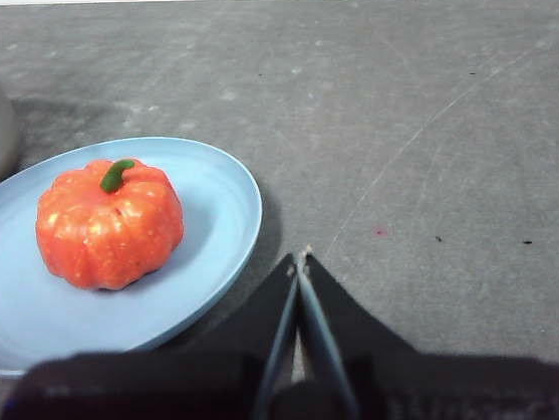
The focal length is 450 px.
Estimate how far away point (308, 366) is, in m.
0.11
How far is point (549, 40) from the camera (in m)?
0.53
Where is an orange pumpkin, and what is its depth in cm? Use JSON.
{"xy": [108, 218], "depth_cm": 23.9}
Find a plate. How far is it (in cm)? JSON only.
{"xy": [31, 319], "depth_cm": 25.4}
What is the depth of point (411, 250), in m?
0.28
